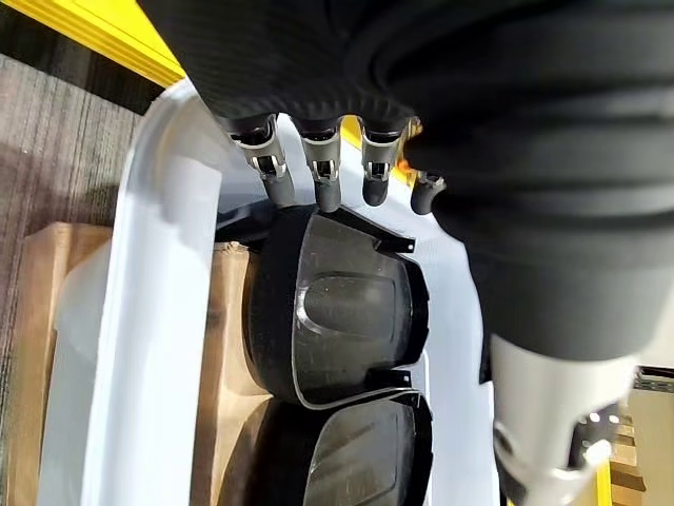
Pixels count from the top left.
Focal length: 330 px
Checking the spot at pixel (348,373) against the spot at pixel (200,288), the farther from the camera turns out to be the spot at pixel (348,373).
The spot at pixel (134,293) lies at roughly 11.3 centimetres from the camera.
With the spot at pixel (484,292) set to zero depth, the spot at pixel (224,259) sits at 14.6 centimetres.
The range from the camera to the spot at pixel (308,96) is 7.7 centimetres.
The spot at pixel (344,272) lies at roughly 30.8 centimetres from the camera.
The Euclidean distance from the spot at pixel (200,288) to the spot at pixel (344,272) measures 19.4 centimetres.
